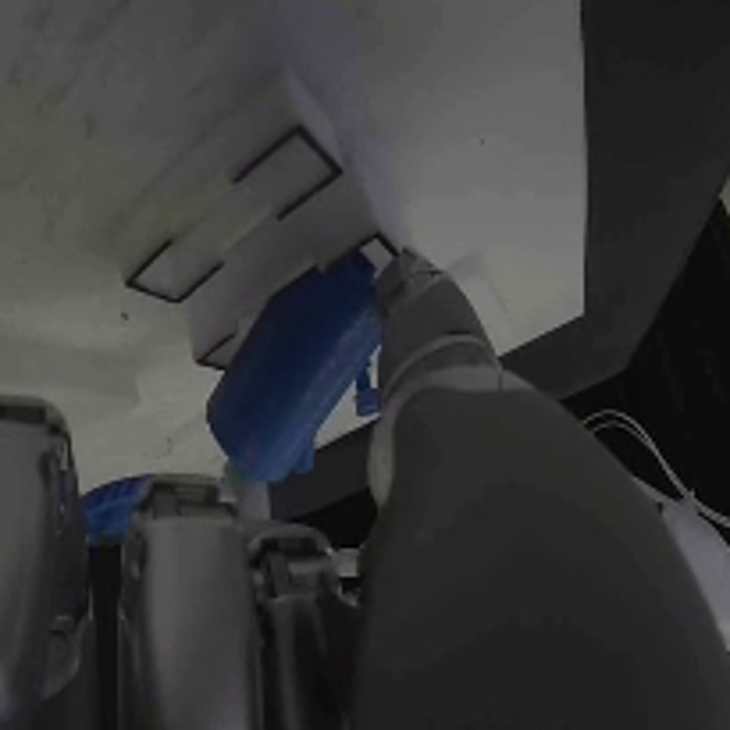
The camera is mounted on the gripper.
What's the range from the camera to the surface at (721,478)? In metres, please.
Depth: 1.080 m.

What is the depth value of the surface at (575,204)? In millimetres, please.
Close to 188 mm.

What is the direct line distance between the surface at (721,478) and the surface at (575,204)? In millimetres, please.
Roughly 1287 mm in a straight line.

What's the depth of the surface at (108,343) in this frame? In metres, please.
Approximately 0.152 m.

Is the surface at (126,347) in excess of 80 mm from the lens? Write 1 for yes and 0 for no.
1

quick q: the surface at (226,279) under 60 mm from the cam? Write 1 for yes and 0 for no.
0

